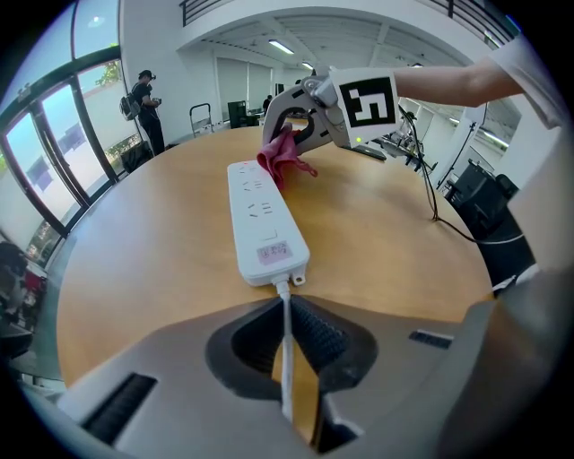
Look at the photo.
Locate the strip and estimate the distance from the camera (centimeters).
(258, 221), 13 centimetres
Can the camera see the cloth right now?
Yep
